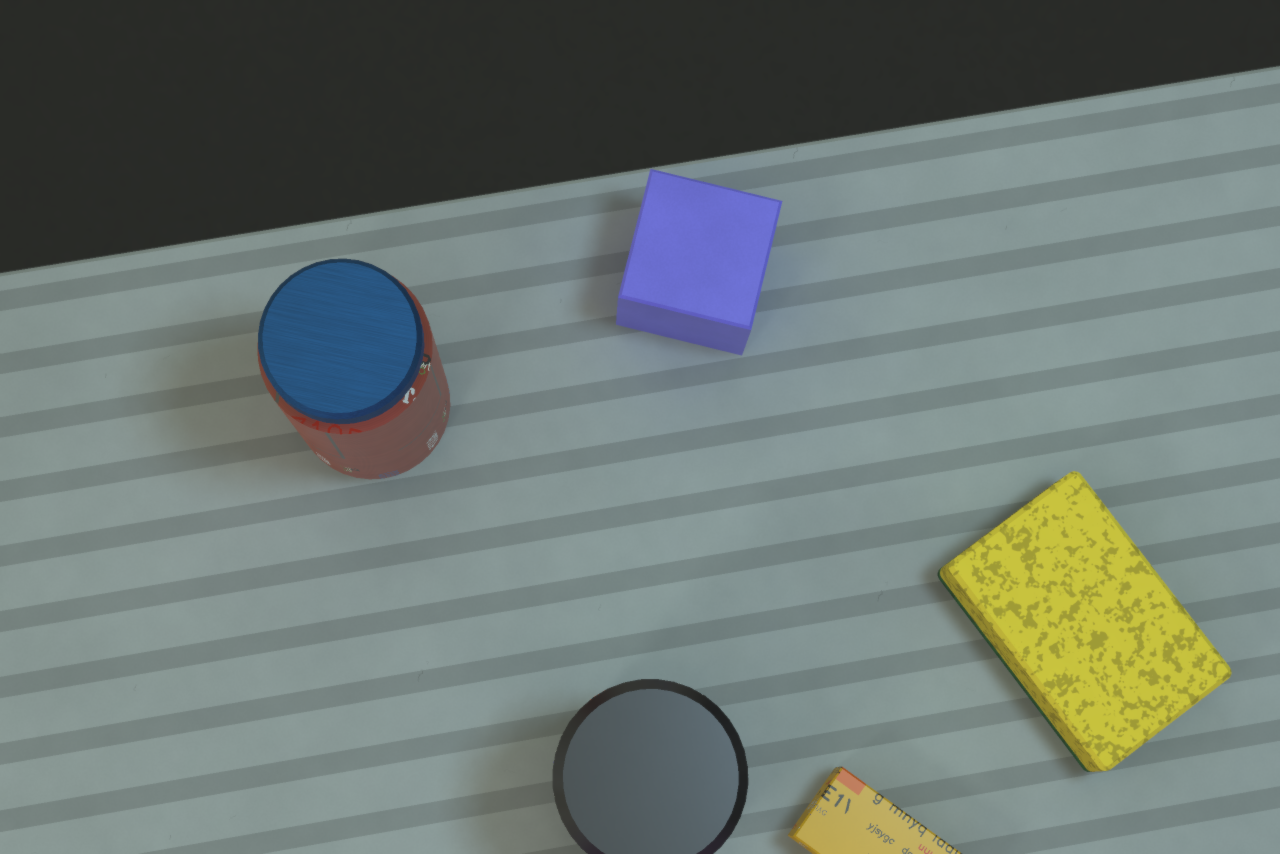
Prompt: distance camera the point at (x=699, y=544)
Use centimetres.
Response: 98.4 centimeters

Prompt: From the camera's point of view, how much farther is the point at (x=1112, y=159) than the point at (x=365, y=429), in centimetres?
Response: 15.7 centimeters

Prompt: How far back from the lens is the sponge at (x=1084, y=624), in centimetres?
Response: 94.9 centimeters

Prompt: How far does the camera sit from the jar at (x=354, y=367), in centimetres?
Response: 84.4 centimeters

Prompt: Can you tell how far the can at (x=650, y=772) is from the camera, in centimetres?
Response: 85.9 centimeters

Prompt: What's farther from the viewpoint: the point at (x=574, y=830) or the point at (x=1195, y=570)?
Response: The point at (x=1195, y=570)

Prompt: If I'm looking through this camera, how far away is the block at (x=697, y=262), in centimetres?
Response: 94.6 centimeters

